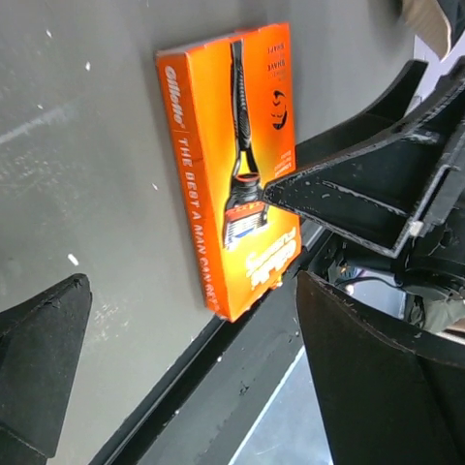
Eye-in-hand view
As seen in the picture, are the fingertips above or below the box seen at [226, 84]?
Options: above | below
below
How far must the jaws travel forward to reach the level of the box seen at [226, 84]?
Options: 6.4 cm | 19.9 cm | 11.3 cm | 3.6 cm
11.3 cm
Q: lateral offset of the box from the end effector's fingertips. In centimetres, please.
right 1.8 cm
